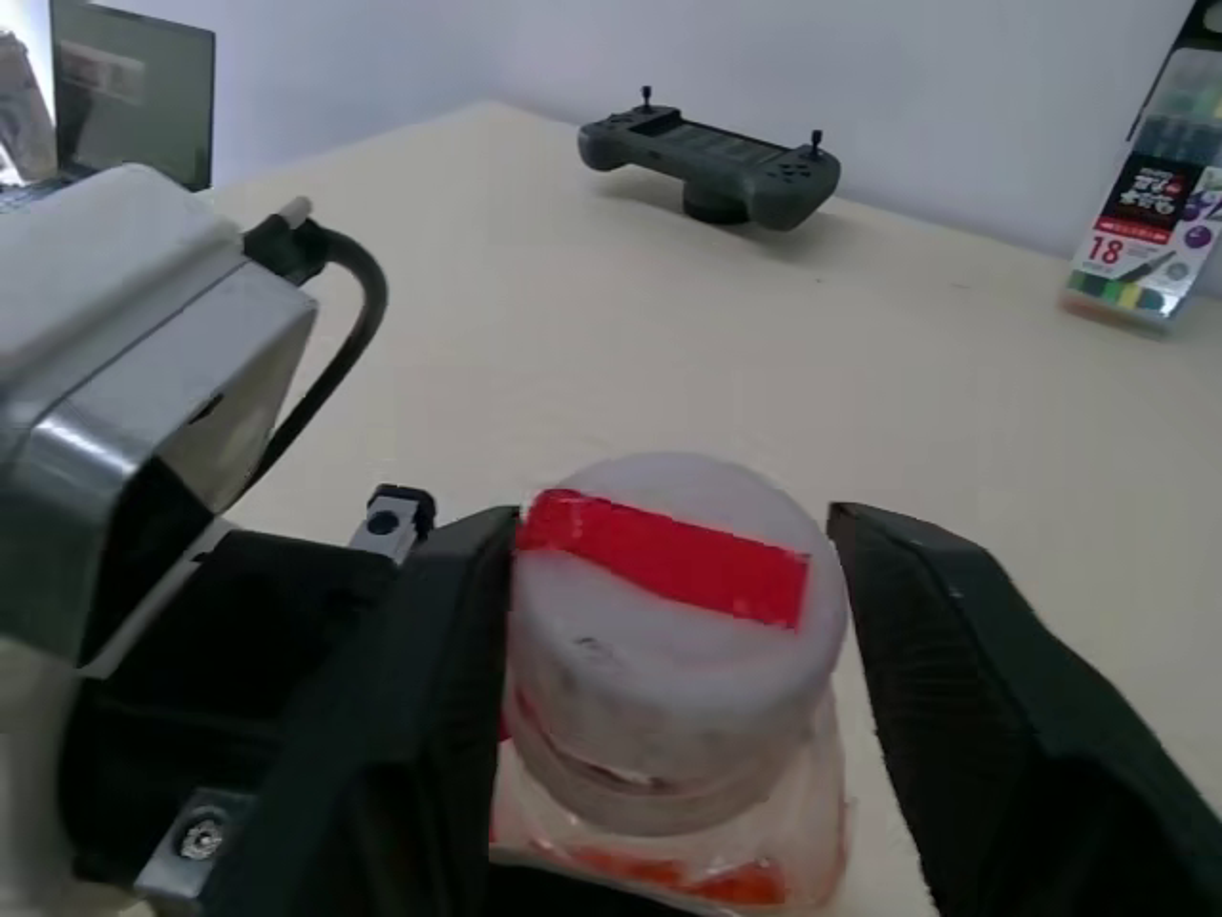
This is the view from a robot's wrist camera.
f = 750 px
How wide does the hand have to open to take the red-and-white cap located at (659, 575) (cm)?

My estimate is 3.7 centimetres.

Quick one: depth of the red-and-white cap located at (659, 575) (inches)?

The red-and-white cap located at (659, 575) sits about 3.4 inches away.

